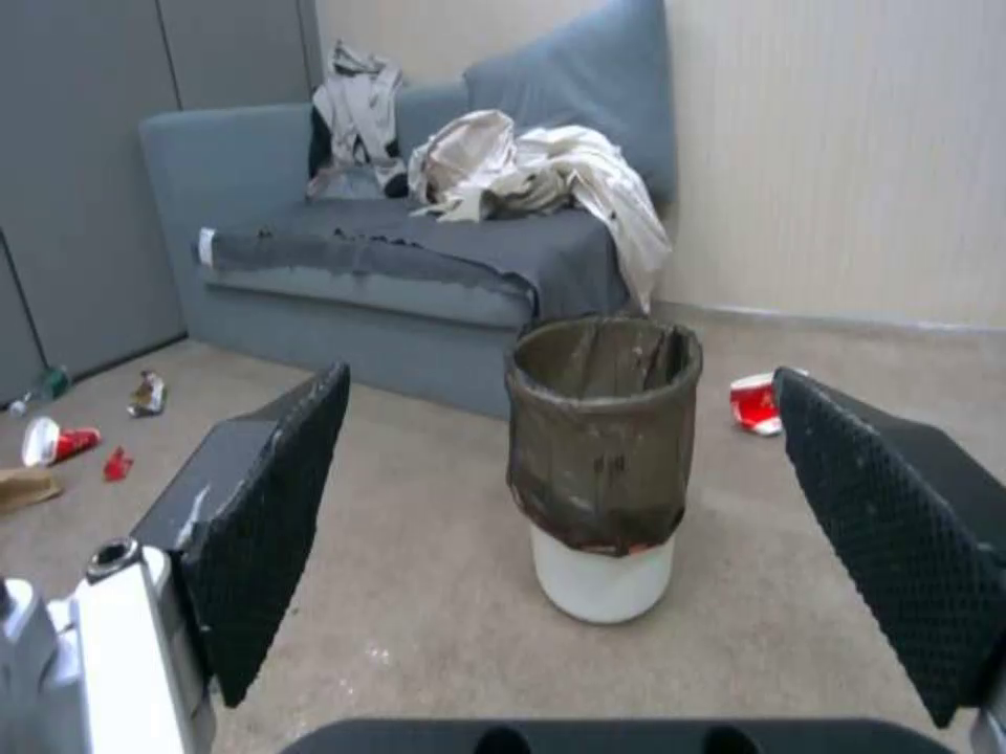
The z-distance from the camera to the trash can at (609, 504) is 58.2 centimetres.
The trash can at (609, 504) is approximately 21.8 centimetres in width.
